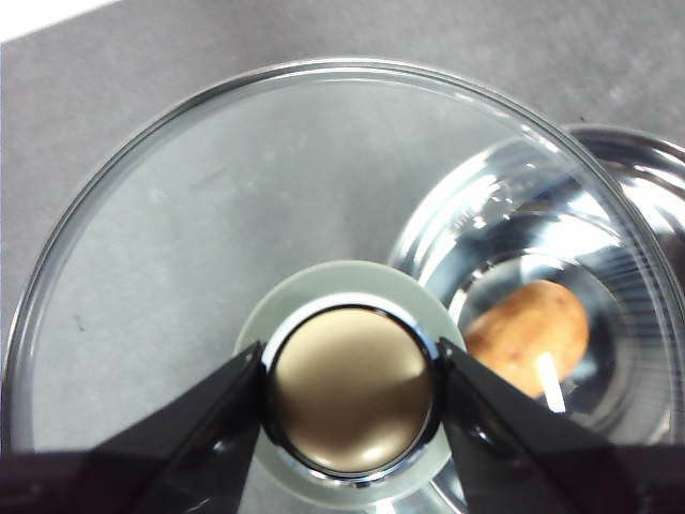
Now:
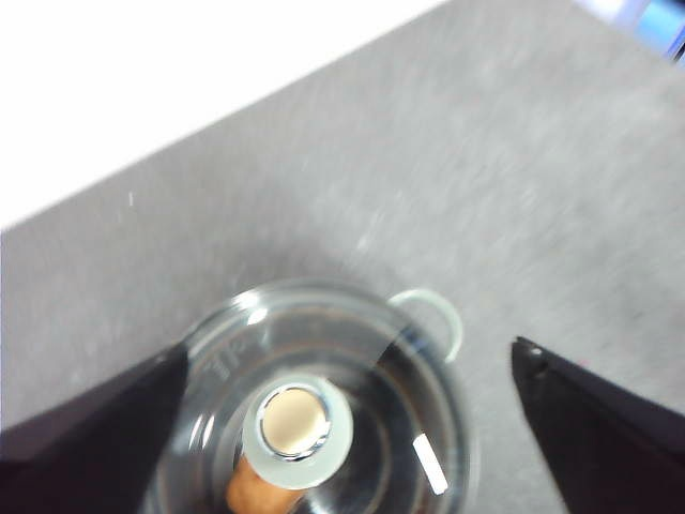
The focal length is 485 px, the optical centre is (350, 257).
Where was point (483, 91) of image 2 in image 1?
out of view
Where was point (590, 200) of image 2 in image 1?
out of view
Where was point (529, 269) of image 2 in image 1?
out of view
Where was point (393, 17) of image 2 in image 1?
out of view
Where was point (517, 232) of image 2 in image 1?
out of view
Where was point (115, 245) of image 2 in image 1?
[285, 42]
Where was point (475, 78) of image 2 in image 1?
out of view
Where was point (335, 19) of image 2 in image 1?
out of view
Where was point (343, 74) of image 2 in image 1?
out of view
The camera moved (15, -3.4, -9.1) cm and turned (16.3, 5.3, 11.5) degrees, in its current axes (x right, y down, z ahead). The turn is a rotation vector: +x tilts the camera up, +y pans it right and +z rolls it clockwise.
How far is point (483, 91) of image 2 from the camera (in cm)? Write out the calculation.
In image 1: out of view, so can't triangulate
Depth by eye ≈ 70.0 cm
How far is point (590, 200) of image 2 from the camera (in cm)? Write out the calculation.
In image 1: out of view, so can't triangulate
Depth by eye ≈ 61.1 cm
